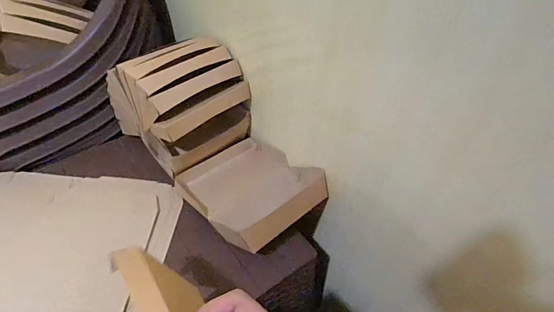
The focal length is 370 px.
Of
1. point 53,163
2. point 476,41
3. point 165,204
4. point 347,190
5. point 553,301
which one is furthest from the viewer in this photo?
point 53,163

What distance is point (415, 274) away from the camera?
551 mm

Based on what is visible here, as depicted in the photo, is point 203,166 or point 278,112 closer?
point 278,112

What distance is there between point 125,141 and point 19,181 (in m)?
0.199

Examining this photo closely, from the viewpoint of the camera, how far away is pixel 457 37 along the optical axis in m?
0.323

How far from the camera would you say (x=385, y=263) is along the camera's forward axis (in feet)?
1.952

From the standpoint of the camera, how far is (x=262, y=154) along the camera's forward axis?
0.731 metres

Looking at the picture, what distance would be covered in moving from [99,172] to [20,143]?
149 millimetres

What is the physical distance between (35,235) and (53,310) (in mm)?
138

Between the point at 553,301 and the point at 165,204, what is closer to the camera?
the point at 553,301

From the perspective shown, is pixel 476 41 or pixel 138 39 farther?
pixel 138 39

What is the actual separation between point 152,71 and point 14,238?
346 mm

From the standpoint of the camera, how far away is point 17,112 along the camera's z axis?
670 mm

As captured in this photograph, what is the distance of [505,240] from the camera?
39.3 cm

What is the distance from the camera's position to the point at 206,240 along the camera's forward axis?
61.3 centimetres

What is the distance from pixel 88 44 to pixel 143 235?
0.366m

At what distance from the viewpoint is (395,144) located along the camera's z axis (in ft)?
1.515

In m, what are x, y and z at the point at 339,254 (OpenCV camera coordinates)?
(0.115, 0.184, 0.690)

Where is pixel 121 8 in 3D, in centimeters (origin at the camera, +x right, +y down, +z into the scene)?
(-28.9, -27.5, 69.2)

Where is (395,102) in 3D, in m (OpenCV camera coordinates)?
(0.137, -0.062, 0.430)

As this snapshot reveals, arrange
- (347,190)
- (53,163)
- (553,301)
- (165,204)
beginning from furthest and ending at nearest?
(53,163) > (165,204) > (347,190) > (553,301)

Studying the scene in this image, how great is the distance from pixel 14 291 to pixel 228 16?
54.2 cm

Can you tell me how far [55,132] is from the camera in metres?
0.720
